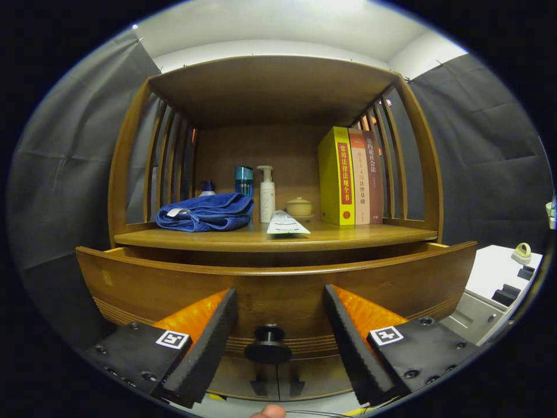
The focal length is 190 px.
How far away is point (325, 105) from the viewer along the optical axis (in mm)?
442

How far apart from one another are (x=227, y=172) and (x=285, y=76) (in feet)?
1.202

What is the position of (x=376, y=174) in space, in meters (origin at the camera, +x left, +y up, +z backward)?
(-0.238, 0.099, -0.413)

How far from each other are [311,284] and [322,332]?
0.062 metres

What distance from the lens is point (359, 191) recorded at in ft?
1.355

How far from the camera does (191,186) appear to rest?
21.38 inches

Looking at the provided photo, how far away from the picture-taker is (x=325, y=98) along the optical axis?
0.406 m

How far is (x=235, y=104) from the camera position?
439 mm

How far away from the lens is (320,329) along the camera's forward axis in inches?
5.53

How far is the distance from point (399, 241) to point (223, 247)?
0.805 feet

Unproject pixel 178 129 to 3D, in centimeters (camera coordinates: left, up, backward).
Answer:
(28.2, 26.4, -44.4)

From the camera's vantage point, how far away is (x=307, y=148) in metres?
0.573

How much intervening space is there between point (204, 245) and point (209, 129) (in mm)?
514

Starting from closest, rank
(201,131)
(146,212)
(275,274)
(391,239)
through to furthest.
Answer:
1. (275,274)
2. (391,239)
3. (146,212)
4. (201,131)

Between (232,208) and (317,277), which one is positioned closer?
(317,277)

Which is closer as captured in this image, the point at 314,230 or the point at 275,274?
the point at 275,274

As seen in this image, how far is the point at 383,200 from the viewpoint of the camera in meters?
0.416

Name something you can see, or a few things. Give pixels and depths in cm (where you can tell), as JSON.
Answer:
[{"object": "teal bottle", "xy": [244, 180], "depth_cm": 51.9}, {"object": "round black drawer knob", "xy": [268, 346]}, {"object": "small lidded ceramic cup", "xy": [299, 206], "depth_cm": 49.9}, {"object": "white pump bottle", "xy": [267, 193], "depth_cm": 53.9}, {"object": "countertop", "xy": [368, 235]}, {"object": "folded blue towel", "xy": [206, 212], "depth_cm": 32.9}]
